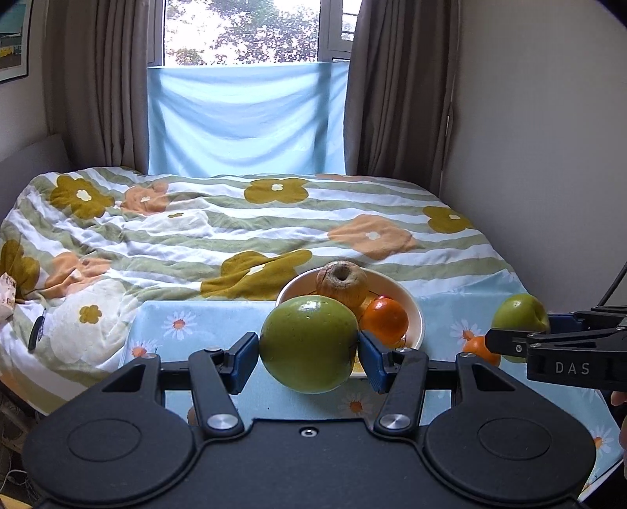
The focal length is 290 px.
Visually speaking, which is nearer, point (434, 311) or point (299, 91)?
point (434, 311)

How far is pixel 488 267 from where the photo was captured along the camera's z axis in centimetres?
77.4

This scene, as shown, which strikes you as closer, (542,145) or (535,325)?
(535,325)

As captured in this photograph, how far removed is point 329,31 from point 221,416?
1697 millimetres

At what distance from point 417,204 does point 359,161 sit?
1.638ft

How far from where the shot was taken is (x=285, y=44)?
1203 millimetres

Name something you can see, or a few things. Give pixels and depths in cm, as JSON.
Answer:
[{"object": "table", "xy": [463, 309], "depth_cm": 43.1}, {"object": "green apple", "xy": [308, 349], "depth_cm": 13.2}]

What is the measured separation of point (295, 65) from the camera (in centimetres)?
124.7

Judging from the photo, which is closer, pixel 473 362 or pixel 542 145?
pixel 473 362

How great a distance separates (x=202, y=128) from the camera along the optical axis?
4.531ft

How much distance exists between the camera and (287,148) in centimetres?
151.5

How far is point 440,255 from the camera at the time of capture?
853 mm

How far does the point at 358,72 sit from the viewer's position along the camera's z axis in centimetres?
115.8

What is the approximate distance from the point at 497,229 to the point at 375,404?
1.088 metres

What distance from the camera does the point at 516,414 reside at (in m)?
0.054

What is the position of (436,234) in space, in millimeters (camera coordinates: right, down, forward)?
(457, -132, 970)

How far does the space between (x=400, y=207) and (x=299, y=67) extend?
91.4 centimetres

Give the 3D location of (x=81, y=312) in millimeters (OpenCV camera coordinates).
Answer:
(-580, 105, 573)
